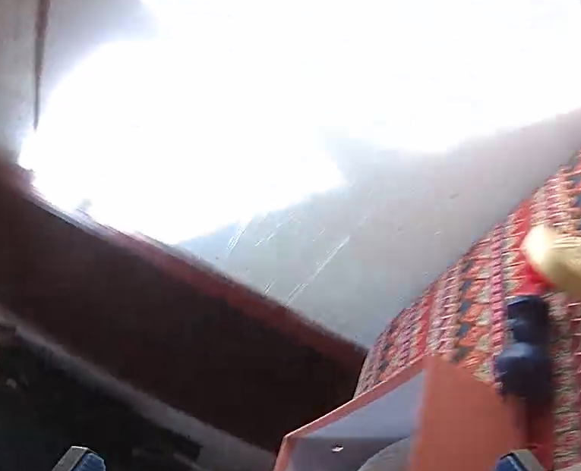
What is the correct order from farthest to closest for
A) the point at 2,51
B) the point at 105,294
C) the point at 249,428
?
1. the point at 249,428
2. the point at 105,294
3. the point at 2,51

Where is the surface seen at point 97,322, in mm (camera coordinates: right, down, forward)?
(-599, 255, 1339)

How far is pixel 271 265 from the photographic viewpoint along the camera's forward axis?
3.146 ft

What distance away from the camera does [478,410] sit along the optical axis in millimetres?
344

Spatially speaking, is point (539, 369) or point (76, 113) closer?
point (539, 369)

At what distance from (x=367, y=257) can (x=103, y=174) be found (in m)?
0.560

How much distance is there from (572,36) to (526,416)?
1.539 ft

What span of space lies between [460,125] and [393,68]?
0.127 meters

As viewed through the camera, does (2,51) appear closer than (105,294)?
Yes

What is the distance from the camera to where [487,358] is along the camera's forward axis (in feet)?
1.562

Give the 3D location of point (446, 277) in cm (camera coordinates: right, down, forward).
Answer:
(23.3, 5.9, 67.0)

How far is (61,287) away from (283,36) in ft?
3.332

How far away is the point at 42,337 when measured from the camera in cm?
158.6

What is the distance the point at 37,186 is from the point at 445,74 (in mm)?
904

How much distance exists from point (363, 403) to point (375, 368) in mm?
311

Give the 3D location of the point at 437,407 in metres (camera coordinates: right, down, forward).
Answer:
(0.113, 0.129, 0.325)

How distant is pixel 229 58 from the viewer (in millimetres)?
666

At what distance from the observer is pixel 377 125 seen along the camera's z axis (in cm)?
67.6

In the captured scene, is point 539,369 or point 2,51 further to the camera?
point 2,51

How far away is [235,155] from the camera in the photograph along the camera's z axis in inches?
31.20

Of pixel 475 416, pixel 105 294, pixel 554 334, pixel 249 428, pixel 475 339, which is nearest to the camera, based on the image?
pixel 475 416

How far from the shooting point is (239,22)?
0.622m

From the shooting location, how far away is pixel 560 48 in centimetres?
50.1
